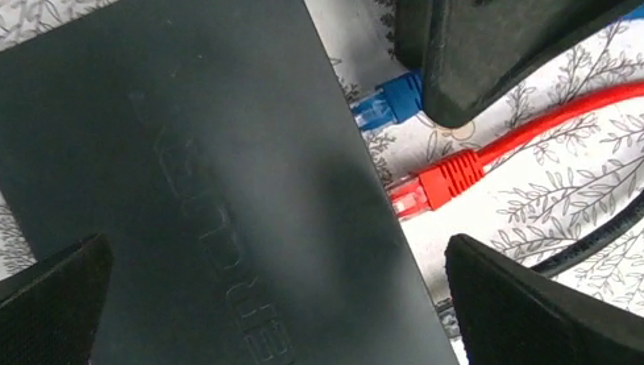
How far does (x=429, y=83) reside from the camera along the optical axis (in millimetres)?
146

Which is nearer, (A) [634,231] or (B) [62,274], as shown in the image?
(B) [62,274]

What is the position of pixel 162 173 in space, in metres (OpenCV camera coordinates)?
(-0.045, -0.003, 0.157)

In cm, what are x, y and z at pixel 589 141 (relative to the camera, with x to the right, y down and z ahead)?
(9.4, -1.4, 20.4)

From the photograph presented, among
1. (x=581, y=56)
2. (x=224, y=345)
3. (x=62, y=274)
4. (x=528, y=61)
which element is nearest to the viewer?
(x=62, y=274)

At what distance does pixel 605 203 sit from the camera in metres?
0.208

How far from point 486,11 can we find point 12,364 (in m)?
0.123

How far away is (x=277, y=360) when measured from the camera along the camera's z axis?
0.551 feet

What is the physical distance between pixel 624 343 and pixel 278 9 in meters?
0.118

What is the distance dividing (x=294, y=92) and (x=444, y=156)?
63 mm

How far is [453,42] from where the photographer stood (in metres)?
0.139

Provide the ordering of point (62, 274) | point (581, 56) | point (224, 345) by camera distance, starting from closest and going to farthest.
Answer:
point (62, 274)
point (224, 345)
point (581, 56)

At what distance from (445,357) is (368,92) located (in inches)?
3.43

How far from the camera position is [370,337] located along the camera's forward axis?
0.172 metres

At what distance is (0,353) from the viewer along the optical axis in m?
0.088

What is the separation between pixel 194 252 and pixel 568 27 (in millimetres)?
114

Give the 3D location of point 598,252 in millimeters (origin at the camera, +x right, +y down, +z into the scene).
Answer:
(99, 25, 210)

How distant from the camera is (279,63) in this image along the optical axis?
159 millimetres

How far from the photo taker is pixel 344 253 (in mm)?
167

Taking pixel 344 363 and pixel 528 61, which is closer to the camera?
pixel 528 61

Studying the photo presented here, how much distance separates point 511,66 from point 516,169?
6.5 centimetres

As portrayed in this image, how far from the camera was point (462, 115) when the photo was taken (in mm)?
152

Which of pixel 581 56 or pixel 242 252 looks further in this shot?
pixel 581 56
